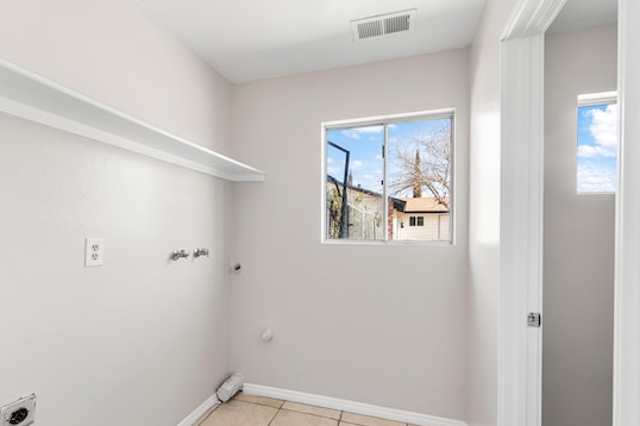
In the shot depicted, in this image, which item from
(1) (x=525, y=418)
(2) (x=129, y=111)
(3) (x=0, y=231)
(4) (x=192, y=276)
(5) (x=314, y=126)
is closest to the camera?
(3) (x=0, y=231)

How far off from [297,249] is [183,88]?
134cm

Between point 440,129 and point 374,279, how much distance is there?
3.72ft

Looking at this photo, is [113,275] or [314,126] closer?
[113,275]

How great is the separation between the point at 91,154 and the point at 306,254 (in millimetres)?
1473

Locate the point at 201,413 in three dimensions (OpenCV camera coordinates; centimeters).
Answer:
(-82, 138, 207)

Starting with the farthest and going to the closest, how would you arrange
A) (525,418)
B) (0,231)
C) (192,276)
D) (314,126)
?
(314,126)
(192,276)
(525,418)
(0,231)

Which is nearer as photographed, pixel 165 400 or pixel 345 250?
pixel 165 400

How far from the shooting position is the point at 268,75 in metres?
2.48

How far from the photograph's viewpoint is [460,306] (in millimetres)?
2115

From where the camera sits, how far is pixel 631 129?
593mm

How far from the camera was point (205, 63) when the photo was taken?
7.40 feet

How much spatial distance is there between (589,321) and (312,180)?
6.21 ft

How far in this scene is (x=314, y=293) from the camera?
233cm

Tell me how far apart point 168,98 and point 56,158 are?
0.83m

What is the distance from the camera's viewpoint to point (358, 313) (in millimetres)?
2249

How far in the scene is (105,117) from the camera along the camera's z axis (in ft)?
4.27

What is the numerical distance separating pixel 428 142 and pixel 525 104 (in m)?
0.94

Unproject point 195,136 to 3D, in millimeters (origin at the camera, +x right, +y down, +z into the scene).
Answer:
(-845, -513, 2118)

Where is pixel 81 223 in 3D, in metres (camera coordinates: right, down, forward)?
(-1.05, 0.05, 1.33)

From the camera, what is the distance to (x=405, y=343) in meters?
2.18

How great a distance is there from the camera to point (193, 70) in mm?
2122

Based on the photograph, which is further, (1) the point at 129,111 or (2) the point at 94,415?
(1) the point at 129,111
